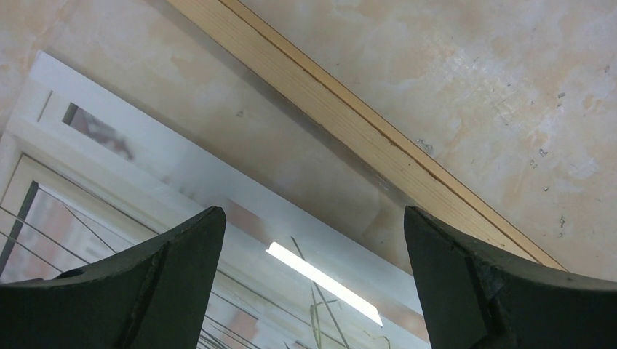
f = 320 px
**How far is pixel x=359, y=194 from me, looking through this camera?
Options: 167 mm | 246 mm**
167 mm

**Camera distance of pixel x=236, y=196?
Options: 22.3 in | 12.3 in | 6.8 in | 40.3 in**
6.8 in

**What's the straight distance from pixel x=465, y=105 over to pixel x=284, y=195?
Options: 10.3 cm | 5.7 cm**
10.3 cm

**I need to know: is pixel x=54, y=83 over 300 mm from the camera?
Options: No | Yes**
No

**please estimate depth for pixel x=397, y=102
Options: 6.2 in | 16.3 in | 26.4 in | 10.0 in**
6.2 in

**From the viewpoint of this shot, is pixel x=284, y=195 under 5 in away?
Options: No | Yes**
No

